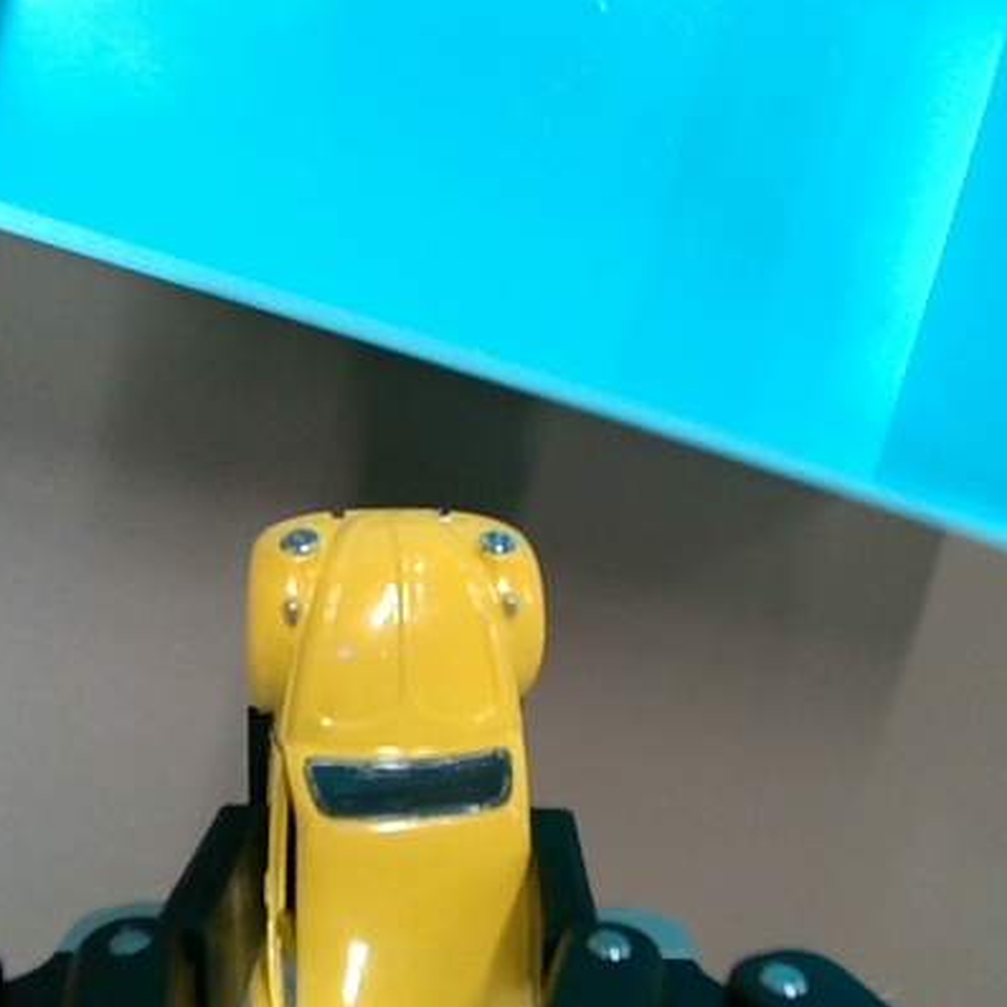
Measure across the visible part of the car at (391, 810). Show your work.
True span ≈ 3.9 cm
Endpoints: (270, 810), (528, 810)
Span in the image = 528 − 270 = 258 px
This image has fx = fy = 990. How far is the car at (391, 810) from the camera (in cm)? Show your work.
Distance from the camera = focal length × true span ÷ span in the image = 990 × 3.9 ÷ 258 = 15.0 cm
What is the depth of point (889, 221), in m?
0.329
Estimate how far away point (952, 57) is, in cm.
32.9
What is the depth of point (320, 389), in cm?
27.2
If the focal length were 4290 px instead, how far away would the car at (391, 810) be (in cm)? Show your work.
Distance from the camera = focal length × true span ÷ span in the image = 4290 × 3.9 ÷ 258 = 64.8 cm
